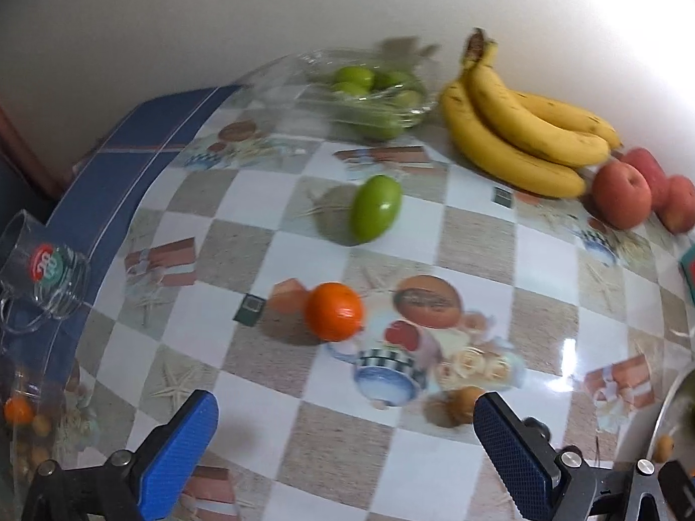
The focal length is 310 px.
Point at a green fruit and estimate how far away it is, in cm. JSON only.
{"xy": [376, 208], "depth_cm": 21.8}
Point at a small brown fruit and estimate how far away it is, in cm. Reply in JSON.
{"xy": [461, 404], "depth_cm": 17.6}
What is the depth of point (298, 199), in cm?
26.4
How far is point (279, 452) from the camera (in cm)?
19.1
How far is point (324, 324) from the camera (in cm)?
19.2
